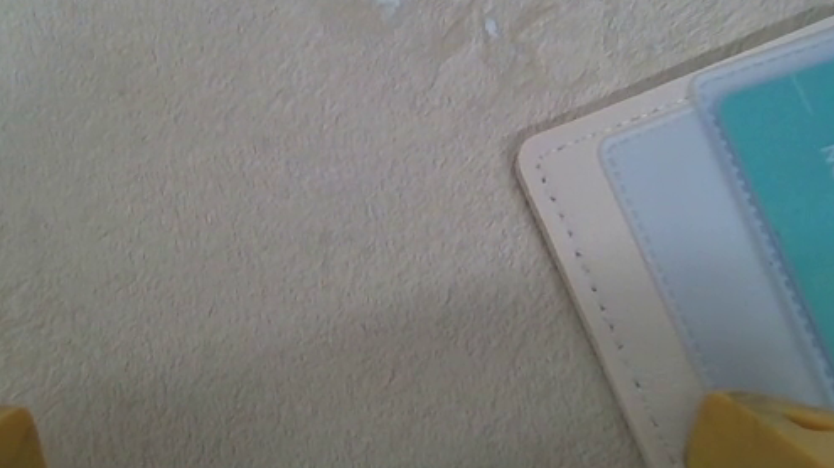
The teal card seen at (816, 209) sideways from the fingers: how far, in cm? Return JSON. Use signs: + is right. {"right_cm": 6.8}
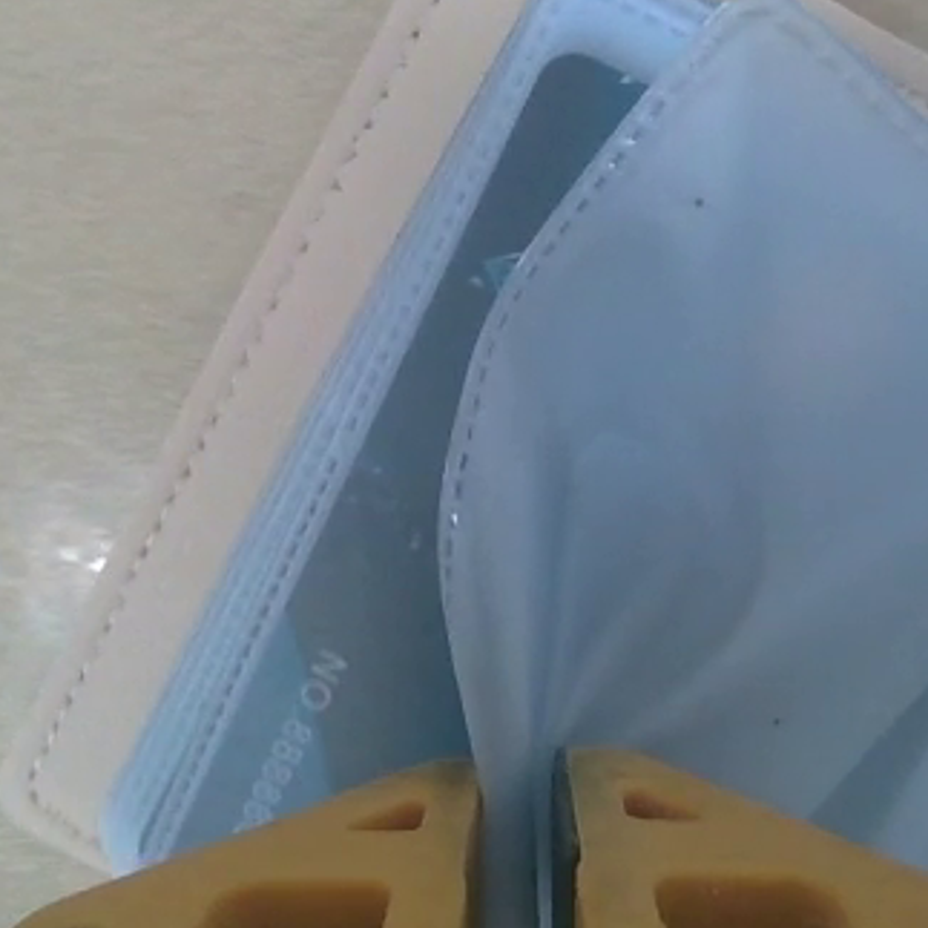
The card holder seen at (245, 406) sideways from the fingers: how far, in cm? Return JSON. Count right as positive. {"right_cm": -2.8}
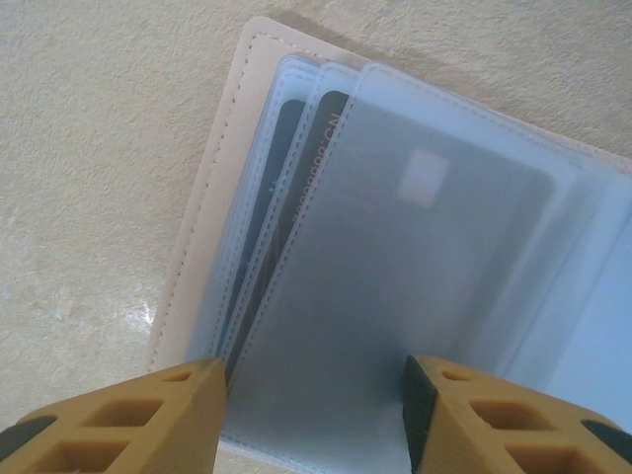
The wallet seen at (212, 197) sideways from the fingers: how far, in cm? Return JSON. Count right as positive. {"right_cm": -2.7}
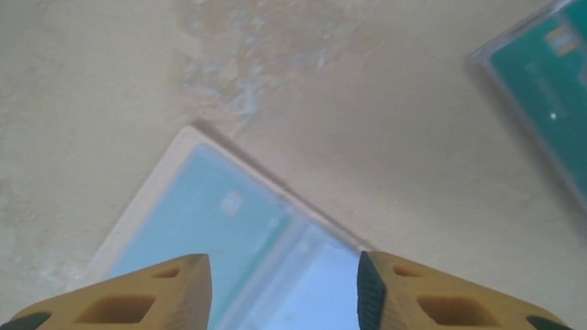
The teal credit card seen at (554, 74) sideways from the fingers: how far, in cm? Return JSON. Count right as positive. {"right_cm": 11.2}
